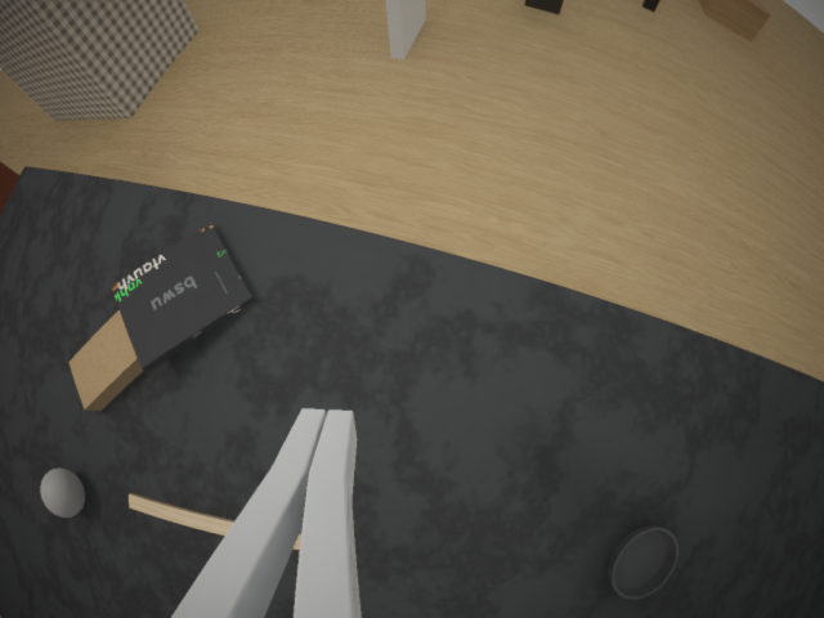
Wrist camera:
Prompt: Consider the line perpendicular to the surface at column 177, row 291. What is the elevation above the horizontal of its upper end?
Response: 76°.

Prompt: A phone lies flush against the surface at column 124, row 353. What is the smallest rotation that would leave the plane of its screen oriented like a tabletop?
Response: 0°.

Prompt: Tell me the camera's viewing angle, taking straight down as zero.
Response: 14°.

